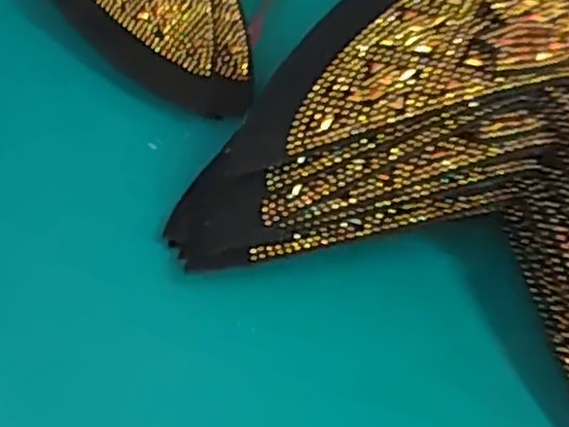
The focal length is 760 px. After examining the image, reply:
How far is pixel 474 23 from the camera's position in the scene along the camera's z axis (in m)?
0.297

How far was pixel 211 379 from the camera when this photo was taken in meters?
0.304

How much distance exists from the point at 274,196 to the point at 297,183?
0.40 inches

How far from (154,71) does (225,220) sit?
0.102 m

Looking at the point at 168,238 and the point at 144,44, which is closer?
the point at 168,238

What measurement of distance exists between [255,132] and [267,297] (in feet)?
0.220

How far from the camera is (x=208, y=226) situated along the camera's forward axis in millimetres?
308

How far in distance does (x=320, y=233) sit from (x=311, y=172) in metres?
0.025

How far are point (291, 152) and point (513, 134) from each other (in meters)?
0.082

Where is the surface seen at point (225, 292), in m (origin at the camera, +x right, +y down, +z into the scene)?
(-0.024, 0.032, 0.308)

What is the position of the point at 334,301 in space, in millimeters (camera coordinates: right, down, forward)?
(20, 36, 314)

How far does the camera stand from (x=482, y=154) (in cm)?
28.3

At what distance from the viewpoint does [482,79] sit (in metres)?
0.283

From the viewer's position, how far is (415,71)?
0.292 metres

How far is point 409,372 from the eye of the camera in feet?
1.016

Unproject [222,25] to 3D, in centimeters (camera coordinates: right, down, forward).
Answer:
(-3.1, -9.3, 37.7)

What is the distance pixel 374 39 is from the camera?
1.003 feet

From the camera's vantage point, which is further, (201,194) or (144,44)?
(144,44)

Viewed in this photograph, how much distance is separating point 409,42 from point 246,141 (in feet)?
0.245

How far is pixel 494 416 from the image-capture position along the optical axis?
300mm
